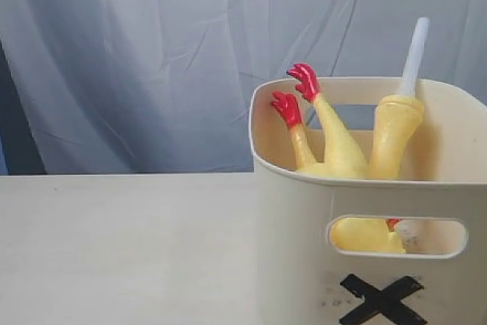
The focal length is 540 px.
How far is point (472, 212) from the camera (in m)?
0.319
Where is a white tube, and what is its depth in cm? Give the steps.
Location: (406, 90)
Opposite edges: (405, 95), (421, 18)
Apparent size = sqrt((421 - 405)^2 + (95 - 18)^2) = 79 px
Physical size ≈ 7.8 cm
Depth = focal length * physical size / apparent size = 540 * 7.8 / 79 = 53.3 cm
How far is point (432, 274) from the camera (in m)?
0.346
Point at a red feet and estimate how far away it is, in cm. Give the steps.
Location: (284, 104)
Opposite edges: (276, 91), (300, 123)
Apparent size = sqrt((300 - 276)^2 + (123 - 91)^2) = 40 px
Physical size ≈ 3.9 cm
Depth = focal length * physical size / apparent size = 540 * 3.9 / 40 = 52.6 cm
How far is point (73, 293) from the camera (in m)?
0.481
